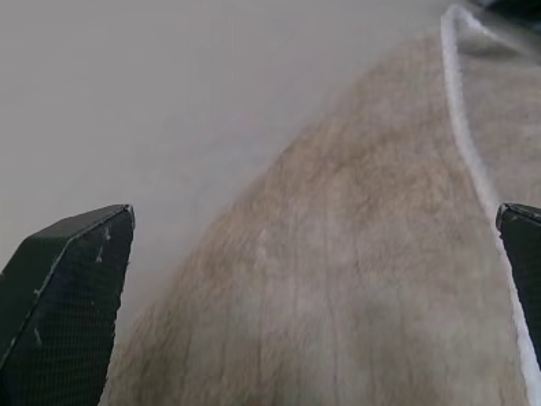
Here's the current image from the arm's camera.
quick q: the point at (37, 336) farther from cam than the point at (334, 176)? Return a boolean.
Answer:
false
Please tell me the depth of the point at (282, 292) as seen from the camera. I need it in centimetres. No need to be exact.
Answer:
19 cm
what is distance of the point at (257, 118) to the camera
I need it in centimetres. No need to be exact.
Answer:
28 cm
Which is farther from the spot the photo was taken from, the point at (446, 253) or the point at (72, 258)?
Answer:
the point at (446, 253)
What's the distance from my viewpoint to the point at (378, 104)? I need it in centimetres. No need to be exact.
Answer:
29 cm
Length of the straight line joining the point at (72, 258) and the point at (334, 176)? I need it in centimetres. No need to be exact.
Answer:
18 cm
